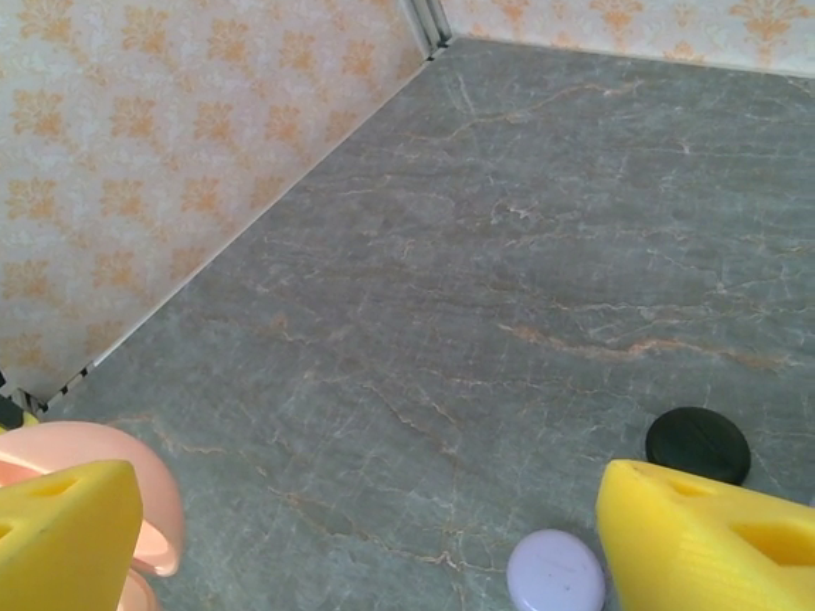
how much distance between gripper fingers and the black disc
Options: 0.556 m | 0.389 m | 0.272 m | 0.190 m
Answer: 0.272 m
